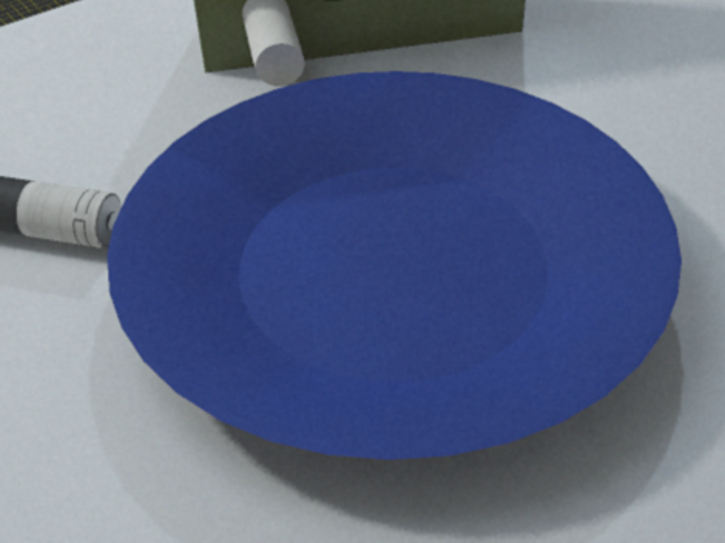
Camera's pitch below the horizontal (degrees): 44 degrees
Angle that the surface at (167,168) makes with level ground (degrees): 23 degrees
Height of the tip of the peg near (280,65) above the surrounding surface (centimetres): 3.9 centimeters
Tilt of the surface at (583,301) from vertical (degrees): 65 degrees
